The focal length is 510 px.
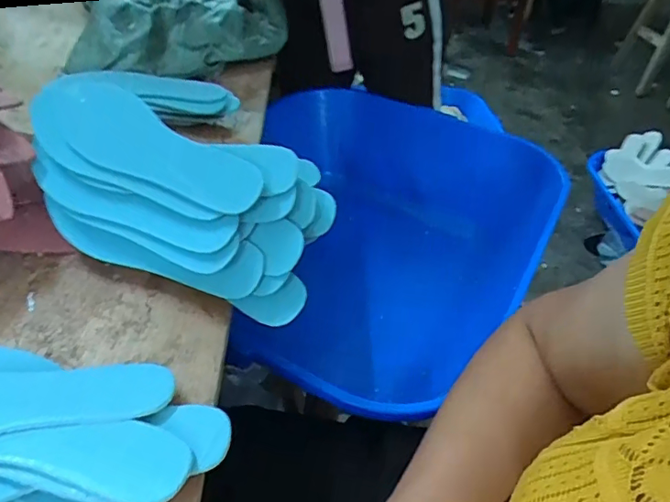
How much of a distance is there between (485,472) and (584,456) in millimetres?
133

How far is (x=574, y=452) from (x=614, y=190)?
5.400 feet

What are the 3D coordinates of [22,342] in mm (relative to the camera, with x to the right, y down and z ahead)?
(-246, 72, 406)

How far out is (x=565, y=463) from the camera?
21.9cm

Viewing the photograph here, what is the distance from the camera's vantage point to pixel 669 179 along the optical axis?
157.5 centimetres

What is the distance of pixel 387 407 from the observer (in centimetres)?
47.8

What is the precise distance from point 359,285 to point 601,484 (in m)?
0.927

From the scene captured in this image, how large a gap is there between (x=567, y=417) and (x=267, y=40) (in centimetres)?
67.9

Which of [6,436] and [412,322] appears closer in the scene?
[6,436]

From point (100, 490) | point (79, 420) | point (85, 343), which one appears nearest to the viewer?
point (100, 490)

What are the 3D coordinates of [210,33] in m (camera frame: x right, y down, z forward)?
(-0.194, -0.339, 0.802)

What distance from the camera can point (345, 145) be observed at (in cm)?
102.3

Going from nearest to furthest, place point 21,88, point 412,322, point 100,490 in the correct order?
1. point 100,490
2. point 21,88
3. point 412,322

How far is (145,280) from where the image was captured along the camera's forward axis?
45.5 centimetres

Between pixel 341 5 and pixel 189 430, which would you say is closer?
pixel 189 430

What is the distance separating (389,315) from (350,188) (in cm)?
35.8

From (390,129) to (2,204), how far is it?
688mm

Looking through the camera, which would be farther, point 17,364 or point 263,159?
point 263,159

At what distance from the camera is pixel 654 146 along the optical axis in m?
1.709

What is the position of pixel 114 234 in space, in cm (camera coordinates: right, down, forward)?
(-19.0, -1.4, 44.2)

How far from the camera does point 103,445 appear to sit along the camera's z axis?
31.9 cm

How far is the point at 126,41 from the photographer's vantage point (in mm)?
742

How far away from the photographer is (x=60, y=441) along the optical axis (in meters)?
0.318
